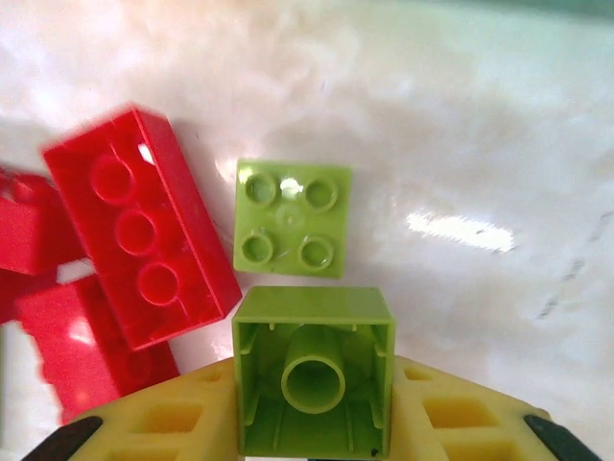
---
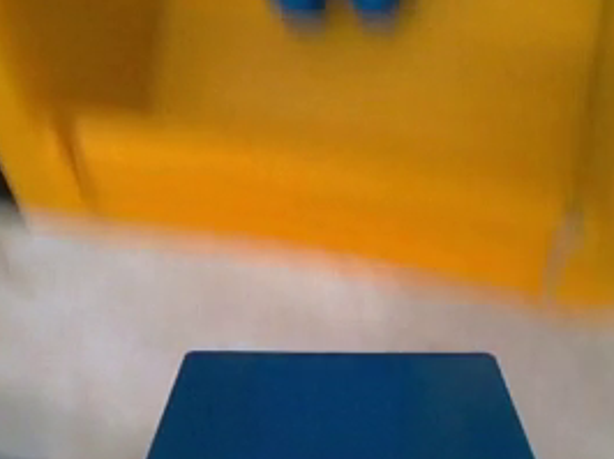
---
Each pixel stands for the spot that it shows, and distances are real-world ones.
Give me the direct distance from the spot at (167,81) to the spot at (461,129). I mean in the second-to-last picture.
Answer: around 9.5 cm
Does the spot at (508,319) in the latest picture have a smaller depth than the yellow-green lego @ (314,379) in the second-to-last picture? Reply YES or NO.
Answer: NO
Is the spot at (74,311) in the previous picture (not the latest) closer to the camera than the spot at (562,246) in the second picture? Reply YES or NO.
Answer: YES
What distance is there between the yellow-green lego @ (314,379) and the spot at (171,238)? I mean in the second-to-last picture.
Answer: around 5.6 cm
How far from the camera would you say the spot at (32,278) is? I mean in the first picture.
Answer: around 11.6 cm
